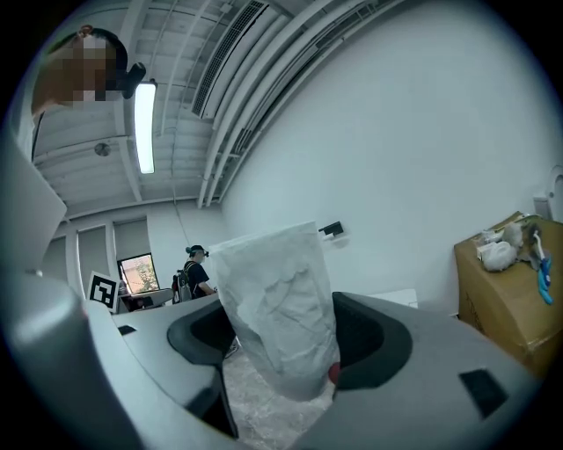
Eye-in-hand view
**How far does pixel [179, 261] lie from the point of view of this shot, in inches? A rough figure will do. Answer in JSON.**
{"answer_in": 84}

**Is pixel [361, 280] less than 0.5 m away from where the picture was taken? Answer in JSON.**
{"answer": false}

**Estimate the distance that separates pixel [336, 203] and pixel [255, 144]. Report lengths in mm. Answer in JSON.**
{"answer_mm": 1455}

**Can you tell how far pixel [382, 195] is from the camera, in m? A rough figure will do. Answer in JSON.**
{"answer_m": 0.82}

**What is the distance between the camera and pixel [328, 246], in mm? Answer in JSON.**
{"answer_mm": 1222}

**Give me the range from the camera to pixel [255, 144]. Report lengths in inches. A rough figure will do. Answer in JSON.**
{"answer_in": 68}

